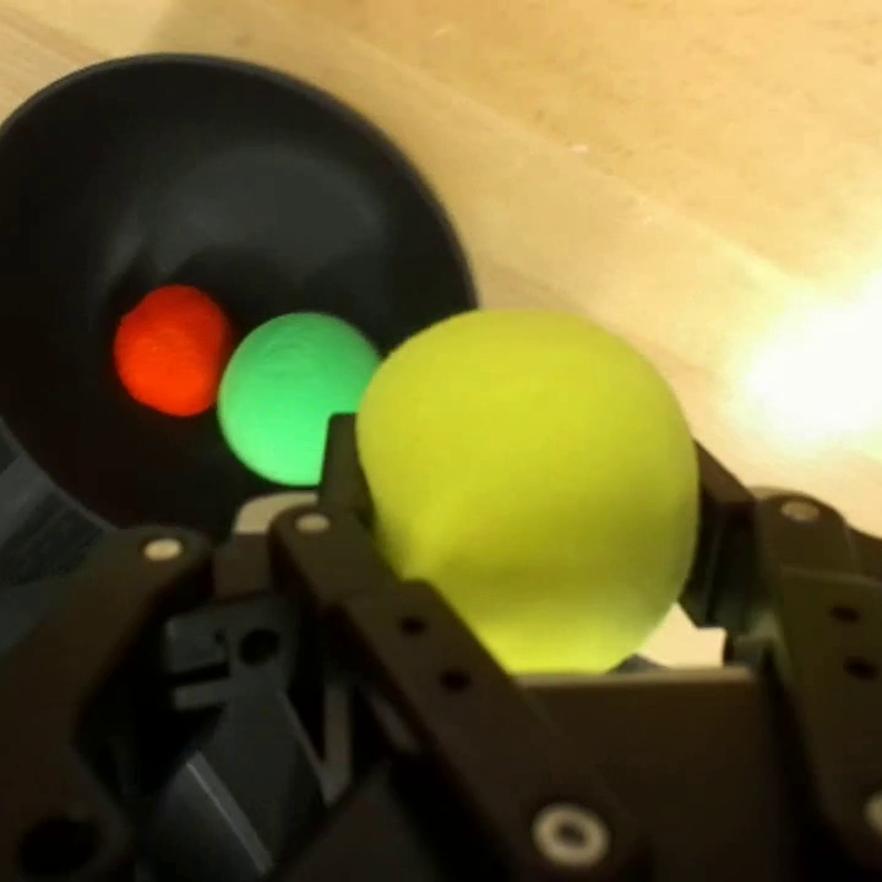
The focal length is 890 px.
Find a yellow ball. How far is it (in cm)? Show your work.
Pixel: (522, 430)
Edges: (373, 496), (698, 486)
Span in the image = √((698 − 373)² + (496 − 486)²) = 325 px
Real span ≈ 5.2 cm
Distance from the camera = focal length × real span / span in the image = 890 × 5.2 / 325 = 14.2 cm
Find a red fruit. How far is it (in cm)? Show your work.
Pixel: (173, 332)
Edges: (151, 408), (191, 286)
Span in the image = √((191 − 151)² + (408 − 286)²) = 128 px
Real span ≈ 4.4 cm
Distance from the camera = focal length × real span / span in the image = 890 × 4.4 / 128 = 30.6 cm
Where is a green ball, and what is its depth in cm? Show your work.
Pixel: (304, 363)
Edges: (249, 467), (329, 317)
Span in the image = √((329 − 249)² + (467 − 317)²) = 170 px
Real span ≈ 5.6 cm
Distance from the camera = focal length × real span / span in the image = 890 × 5.6 / 170 = 29.3 cm
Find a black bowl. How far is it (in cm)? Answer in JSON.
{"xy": [179, 173], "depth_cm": 31.7}
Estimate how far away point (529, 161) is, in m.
0.30
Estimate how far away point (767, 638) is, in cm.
10.3
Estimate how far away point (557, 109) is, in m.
0.29
